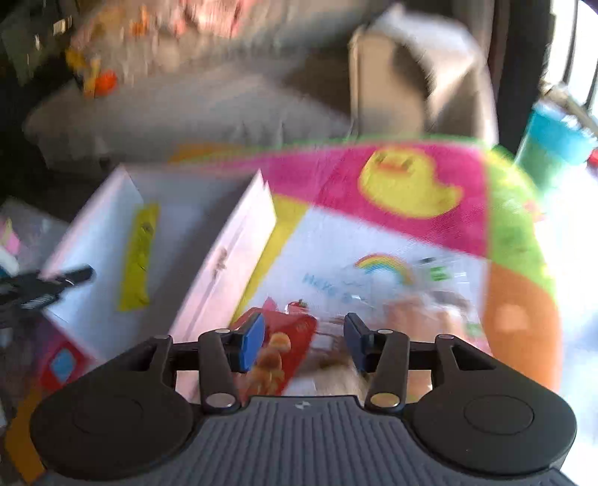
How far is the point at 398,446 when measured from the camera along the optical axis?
0.041m

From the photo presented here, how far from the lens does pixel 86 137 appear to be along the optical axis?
89.2 cm

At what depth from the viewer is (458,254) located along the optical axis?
24.2cm

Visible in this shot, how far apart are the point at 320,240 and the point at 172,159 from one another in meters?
0.302

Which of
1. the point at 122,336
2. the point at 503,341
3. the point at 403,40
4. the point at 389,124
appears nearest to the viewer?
the point at 503,341

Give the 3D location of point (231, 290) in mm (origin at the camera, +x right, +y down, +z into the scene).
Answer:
(-58, 29, 219)

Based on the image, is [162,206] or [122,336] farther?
[162,206]

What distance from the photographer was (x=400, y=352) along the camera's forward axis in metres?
0.079

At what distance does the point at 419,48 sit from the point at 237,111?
1.553 ft

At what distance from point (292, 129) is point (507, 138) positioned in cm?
89.0

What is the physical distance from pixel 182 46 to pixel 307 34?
0.682 m

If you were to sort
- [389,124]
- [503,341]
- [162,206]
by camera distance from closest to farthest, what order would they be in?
1. [503,341]
2. [162,206]
3. [389,124]

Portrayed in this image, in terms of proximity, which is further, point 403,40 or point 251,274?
point 403,40

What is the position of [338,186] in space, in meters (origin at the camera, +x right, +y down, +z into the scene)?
(0.040, -0.078, 0.311)

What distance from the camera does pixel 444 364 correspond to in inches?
2.69

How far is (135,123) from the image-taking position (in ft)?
2.468

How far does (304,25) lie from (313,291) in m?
1.100

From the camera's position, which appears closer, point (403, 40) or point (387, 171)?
point (387, 171)

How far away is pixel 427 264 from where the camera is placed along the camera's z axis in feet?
0.789

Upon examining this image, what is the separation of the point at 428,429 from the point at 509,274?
0.250 metres

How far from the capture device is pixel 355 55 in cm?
42.3

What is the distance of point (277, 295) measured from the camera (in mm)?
240

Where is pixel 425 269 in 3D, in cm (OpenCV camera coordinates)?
(11.1, 1.4, 23.8)
